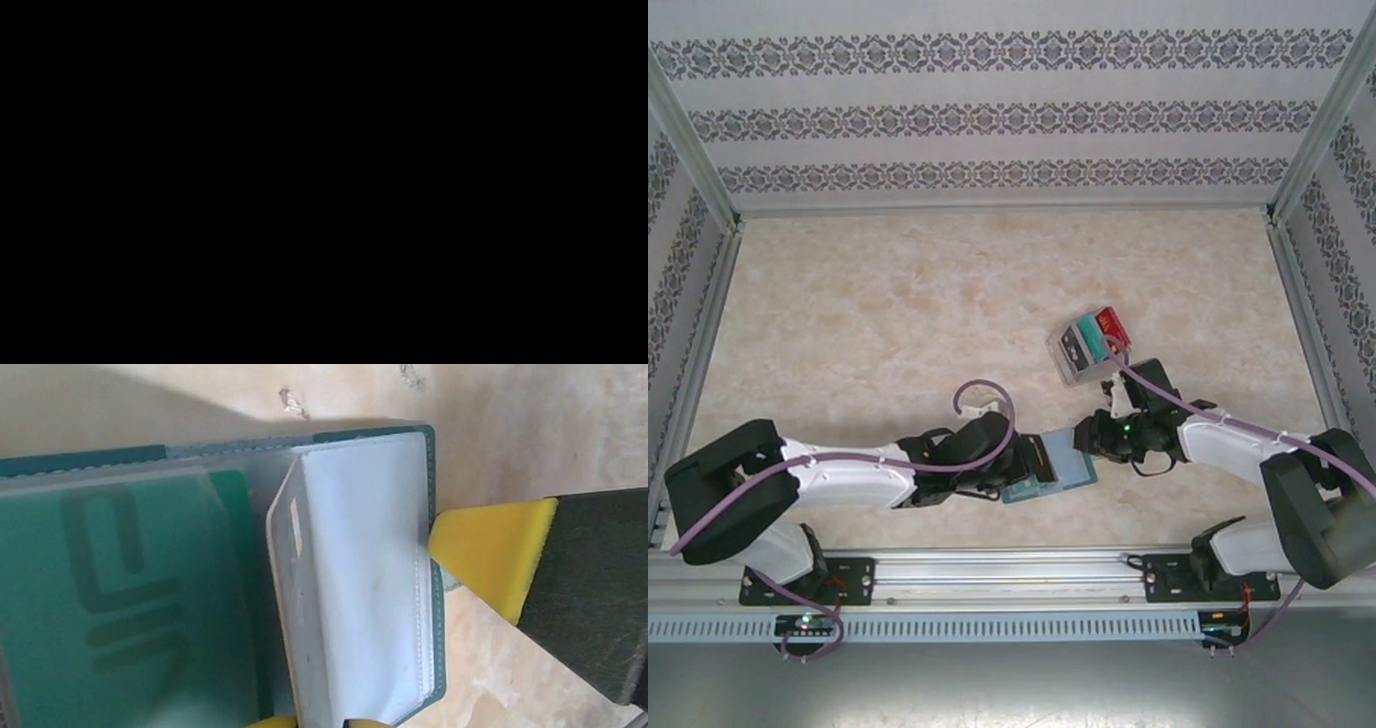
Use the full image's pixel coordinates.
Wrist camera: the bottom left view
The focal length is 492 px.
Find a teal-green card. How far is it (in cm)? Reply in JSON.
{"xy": [106, 635], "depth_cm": 9.8}
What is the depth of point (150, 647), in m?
0.105
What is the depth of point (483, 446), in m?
0.201
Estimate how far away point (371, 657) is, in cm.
15.7
